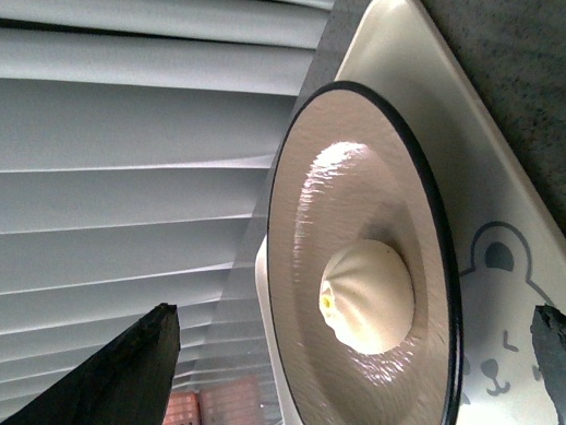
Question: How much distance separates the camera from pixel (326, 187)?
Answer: Maybe 28.3 centimetres.

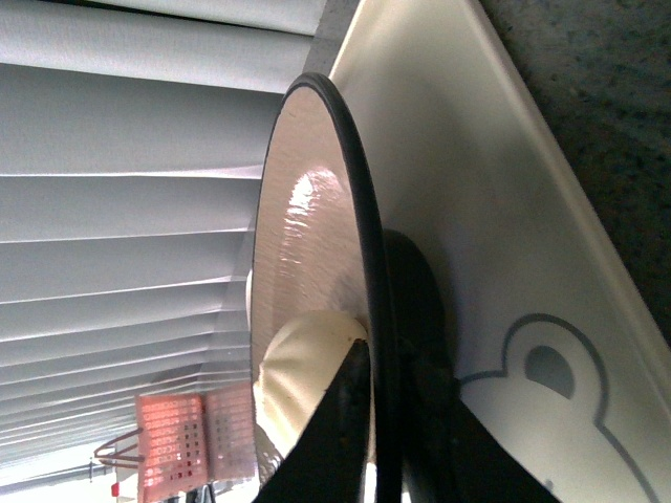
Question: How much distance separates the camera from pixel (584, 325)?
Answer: Maybe 10.0 centimetres.

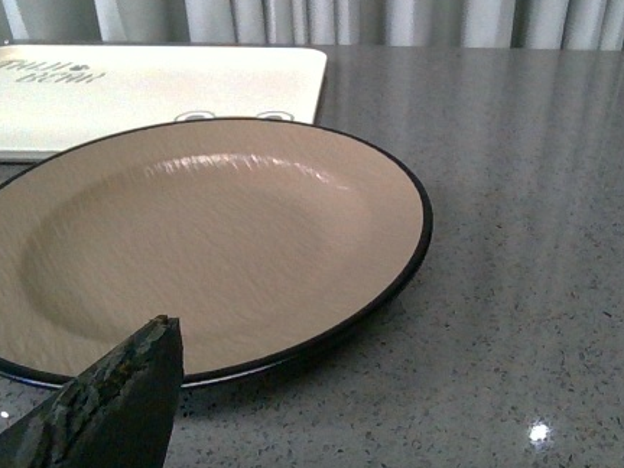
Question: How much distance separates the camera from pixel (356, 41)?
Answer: Maybe 69.7 centimetres.

